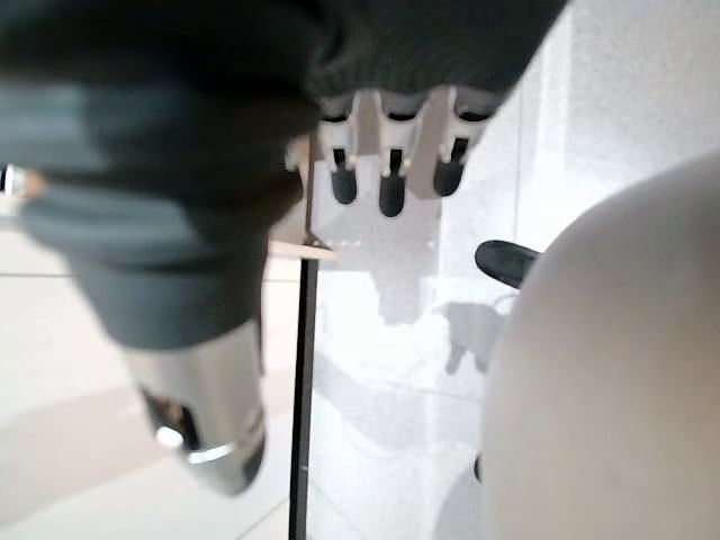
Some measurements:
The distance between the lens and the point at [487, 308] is 647 millimetres.
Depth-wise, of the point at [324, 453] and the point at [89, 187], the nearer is the point at [89, 187].
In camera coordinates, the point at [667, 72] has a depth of 532 millimetres.
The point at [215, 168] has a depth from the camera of 68 millimetres.
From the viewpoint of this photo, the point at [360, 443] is 775 millimetres away.
